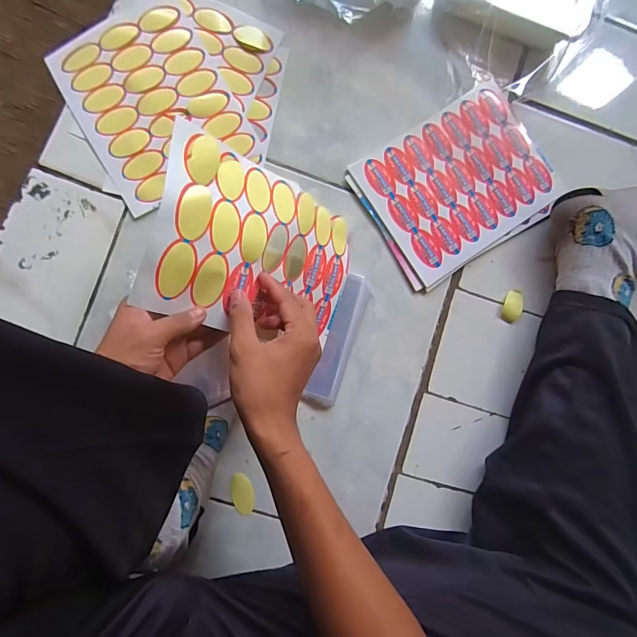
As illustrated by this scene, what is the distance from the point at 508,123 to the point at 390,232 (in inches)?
8.68

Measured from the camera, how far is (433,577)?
401 mm

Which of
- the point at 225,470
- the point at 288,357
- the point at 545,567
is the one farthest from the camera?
the point at 225,470

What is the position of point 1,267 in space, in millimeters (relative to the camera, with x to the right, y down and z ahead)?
(-360, -58, 441)

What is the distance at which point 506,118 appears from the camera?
511 mm

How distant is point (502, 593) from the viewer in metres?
0.369

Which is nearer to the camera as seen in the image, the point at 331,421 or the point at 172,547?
the point at 172,547

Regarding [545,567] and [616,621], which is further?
[545,567]

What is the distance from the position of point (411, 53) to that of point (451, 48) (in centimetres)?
5.6

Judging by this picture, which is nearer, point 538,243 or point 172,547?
point 172,547

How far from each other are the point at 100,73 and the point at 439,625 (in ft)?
2.304

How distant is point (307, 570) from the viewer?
0.308 metres

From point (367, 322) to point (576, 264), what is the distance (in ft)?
0.824

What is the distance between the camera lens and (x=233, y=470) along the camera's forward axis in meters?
0.460

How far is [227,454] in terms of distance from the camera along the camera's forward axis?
46.1cm

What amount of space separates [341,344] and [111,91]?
1.338 feet

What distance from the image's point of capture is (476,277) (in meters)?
0.499

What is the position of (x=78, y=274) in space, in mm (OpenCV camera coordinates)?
(-276, -51, 448)

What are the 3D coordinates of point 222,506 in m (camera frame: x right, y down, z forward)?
(-0.111, 0.217, 0.449)

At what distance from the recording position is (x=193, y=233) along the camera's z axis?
324 mm

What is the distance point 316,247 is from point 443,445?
0.937 ft

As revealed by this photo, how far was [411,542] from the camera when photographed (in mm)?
440

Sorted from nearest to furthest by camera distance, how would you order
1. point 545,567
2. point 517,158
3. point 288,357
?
1. point 288,357
2. point 545,567
3. point 517,158
